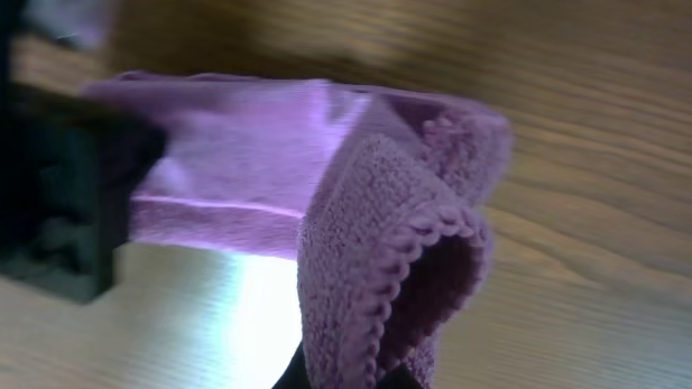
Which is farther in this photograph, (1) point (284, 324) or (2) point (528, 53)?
(1) point (284, 324)

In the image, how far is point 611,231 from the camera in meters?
0.213

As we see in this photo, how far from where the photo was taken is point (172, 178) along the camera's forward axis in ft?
0.682

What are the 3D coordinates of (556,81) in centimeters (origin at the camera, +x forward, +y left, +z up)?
(19.4, -11.2, 6.0)

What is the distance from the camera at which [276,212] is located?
0.698 feet

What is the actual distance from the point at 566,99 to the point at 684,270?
0.420 ft

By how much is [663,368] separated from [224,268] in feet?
0.952

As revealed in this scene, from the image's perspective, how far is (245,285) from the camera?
0.790ft

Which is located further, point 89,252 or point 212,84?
point 212,84

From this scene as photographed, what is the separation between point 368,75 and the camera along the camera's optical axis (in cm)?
20.0

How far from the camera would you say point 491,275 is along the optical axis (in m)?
0.226

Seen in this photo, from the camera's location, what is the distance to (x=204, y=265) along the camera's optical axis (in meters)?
0.239

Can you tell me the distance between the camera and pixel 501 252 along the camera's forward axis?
22.2 centimetres

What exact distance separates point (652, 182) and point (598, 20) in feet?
0.309

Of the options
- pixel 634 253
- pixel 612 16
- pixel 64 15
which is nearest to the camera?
pixel 64 15

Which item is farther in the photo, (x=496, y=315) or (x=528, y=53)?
(x=496, y=315)

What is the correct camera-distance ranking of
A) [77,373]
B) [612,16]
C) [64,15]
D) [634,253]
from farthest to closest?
[77,373], [634,253], [612,16], [64,15]

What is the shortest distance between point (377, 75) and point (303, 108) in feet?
0.146

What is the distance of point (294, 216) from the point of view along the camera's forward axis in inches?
8.33

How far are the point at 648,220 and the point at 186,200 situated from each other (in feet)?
0.881

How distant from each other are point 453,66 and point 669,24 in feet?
0.346

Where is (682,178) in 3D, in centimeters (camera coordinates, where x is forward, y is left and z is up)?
(20.2, -18.6, 0.9)

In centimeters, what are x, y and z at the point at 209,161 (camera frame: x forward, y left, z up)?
(20.6, 7.8, 1.8)
